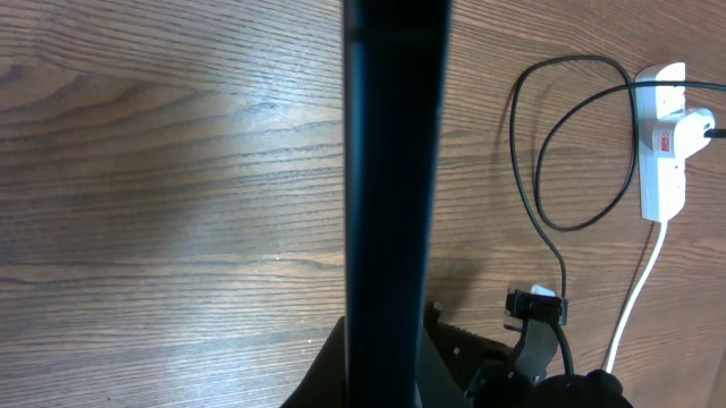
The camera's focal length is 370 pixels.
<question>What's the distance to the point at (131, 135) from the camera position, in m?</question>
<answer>Roughly 0.242 m.</answer>
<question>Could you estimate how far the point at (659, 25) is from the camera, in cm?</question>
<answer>Roughly 44.4 cm.</answer>
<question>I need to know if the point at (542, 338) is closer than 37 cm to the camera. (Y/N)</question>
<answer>Y.</answer>
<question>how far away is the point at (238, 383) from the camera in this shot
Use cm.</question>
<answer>Roughly 31.4 cm.</answer>
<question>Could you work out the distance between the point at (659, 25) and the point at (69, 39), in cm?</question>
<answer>Roughly 59.3 cm.</answer>
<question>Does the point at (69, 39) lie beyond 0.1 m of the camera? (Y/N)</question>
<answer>Y.</answer>
